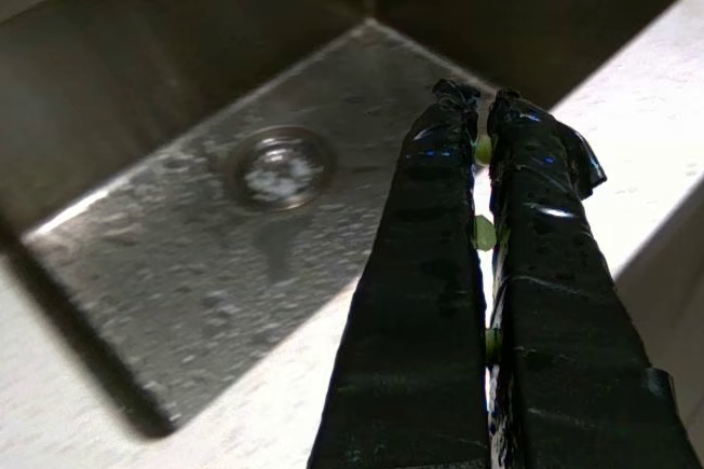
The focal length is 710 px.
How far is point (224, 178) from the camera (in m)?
0.701
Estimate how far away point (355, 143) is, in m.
0.727
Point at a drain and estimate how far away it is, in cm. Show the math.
Position in the image: (280, 160)
Edges: (229, 170), (332, 165)
Size in pixels = sqrt((332 - 229)^2 + (170 - 165)^2) = 103 px
Physical size: about 10.3 cm
Distance = focal length * physical size / size in pixels = 710 * 10.3 / 103 = 71.0 cm
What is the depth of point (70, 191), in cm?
66.8
